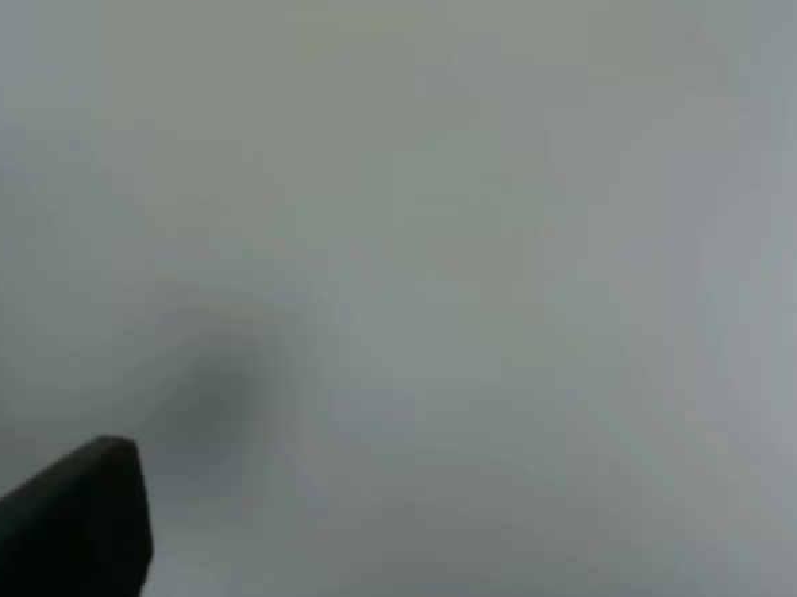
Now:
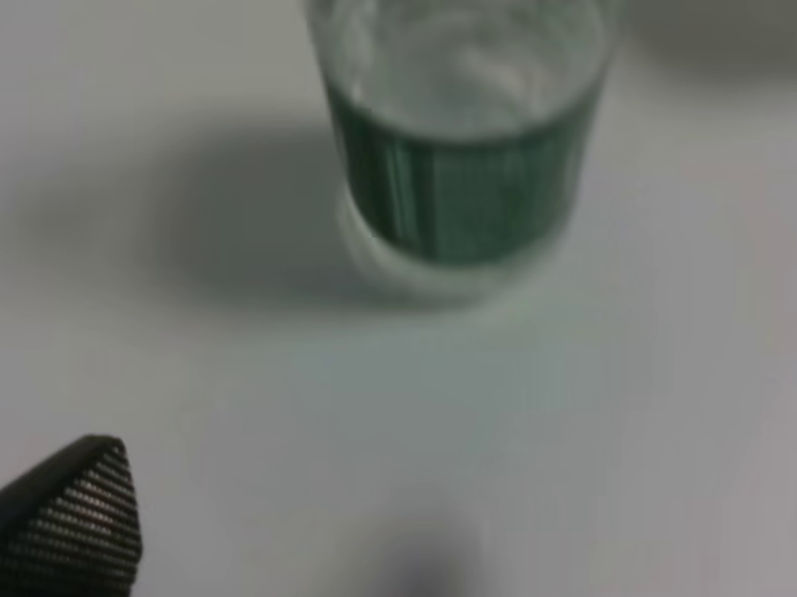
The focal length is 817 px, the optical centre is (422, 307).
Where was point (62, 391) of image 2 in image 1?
[501, 95]
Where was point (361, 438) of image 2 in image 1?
[682, 161]
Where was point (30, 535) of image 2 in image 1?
on the gripper
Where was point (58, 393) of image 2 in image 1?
[499, 96]
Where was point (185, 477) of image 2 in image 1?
[570, 163]
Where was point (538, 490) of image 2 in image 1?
[788, 215]
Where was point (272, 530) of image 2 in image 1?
[618, 204]
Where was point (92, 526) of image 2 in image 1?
on the gripper
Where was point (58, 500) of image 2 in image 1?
on the gripper
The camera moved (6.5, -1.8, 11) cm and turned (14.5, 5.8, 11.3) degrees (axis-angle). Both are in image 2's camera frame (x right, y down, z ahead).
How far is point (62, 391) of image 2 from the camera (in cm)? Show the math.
In image 1: (501, 95)
Lens distortion: small
With the camera's turn undone = (501, 95) rotated by (-14.5, -5.8, -11.3) degrees = (395, 303)
Parallax in x = 395 - 62 = 333 px
Pixels from centre = 395 - 422 = -27 px
Depth = (focal length * move right - pixels from centre * move ahead) / parallax = (817 * 6.5 - (-27) * 11) / 333 = (5310.5 - (-297)) / 333 = 5607.5 / 333 = 16.8 cm
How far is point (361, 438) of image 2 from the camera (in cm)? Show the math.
In image 1: (682, 161)
Lens distortion: small
With the camera's turn undone = (682, 161) rotated by (-14.5, -5.8, -11.3) degrees = (578, 331)
Parallax in x = 578 - 361 = 217 px
Pixels from centre = 578 - 422 = 156 px
Depth = (focal length * move right - pixels from centre * move ahead) / parallax = (817 * 6.5 - 156 * 11) / 217 = (5310.5 - 1716) / 217 = 3594.5 / 217 = 16.6 cm
